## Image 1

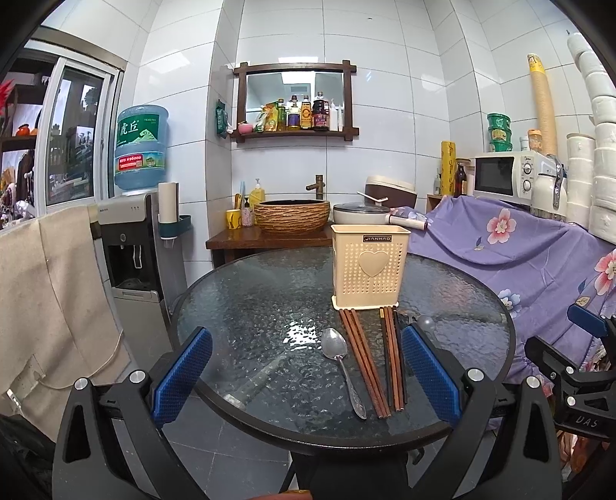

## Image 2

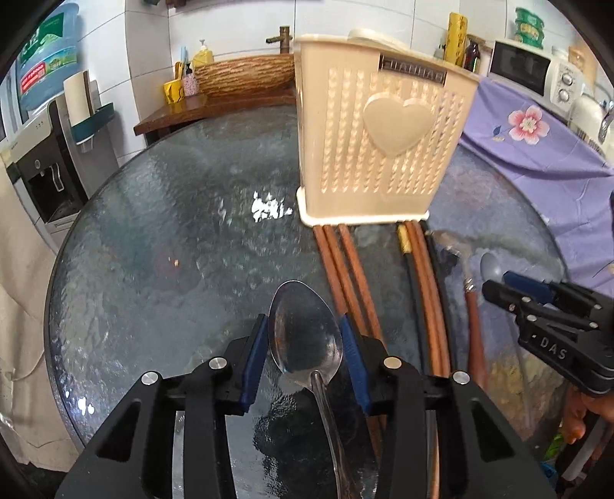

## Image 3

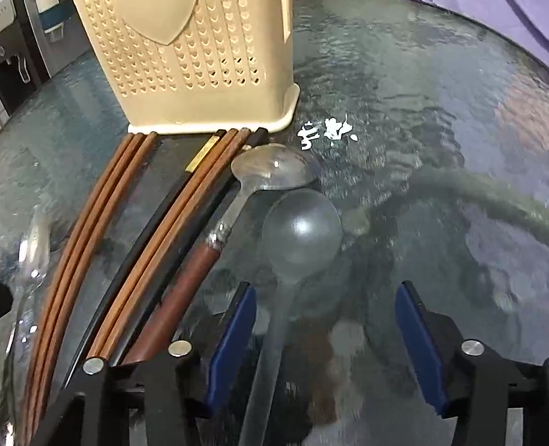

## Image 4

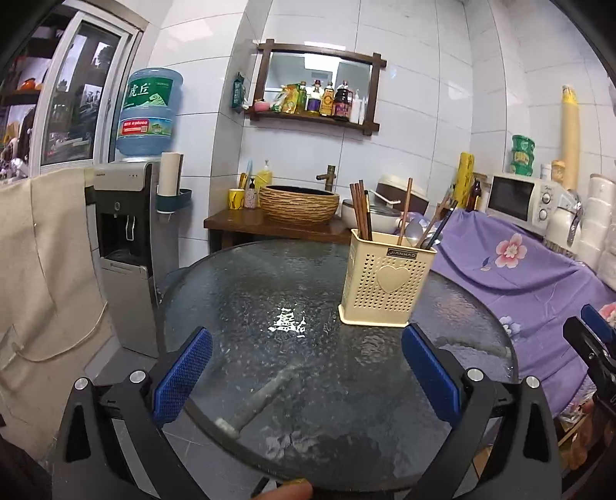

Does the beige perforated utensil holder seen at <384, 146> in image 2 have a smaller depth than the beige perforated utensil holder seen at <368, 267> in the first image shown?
Yes
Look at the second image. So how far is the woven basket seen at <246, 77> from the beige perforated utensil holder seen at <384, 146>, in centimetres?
Around 66.2 cm
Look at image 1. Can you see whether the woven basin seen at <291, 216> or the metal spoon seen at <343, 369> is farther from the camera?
The woven basin
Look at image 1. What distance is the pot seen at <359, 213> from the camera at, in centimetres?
Around 100.3 cm
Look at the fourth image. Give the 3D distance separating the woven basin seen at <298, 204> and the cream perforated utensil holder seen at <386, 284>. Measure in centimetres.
Around 66.0 cm
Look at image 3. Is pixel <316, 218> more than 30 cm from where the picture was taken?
No
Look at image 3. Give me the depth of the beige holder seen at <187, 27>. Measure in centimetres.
Around 14.5 cm
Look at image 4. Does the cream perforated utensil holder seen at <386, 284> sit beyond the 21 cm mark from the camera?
Yes
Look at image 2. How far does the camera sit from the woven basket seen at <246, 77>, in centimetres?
Around 54.7 cm
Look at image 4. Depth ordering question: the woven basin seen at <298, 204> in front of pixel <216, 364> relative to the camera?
No
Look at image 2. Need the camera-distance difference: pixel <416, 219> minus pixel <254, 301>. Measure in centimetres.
Around 5.4 cm
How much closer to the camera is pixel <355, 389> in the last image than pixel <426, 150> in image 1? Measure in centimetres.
105.0 cm
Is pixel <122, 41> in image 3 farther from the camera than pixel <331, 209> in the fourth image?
No
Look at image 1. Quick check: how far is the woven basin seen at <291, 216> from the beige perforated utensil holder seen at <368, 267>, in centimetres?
Around 66.1 cm
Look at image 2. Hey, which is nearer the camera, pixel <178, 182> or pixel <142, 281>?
Pixel <142, 281>
